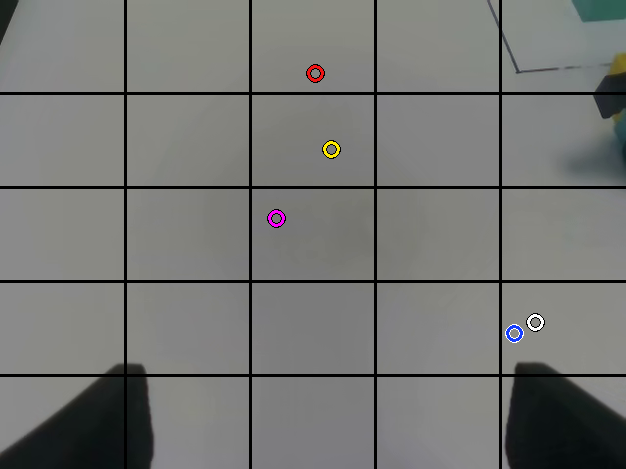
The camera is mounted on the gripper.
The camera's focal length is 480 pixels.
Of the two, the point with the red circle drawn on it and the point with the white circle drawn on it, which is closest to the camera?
point with the white circle drawn on it
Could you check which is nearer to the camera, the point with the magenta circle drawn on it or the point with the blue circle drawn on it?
point with the blue circle drawn on it
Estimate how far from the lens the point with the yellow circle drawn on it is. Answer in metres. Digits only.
0.396
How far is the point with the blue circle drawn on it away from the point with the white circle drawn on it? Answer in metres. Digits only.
0.016
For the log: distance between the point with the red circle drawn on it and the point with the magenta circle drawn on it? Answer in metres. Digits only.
0.162
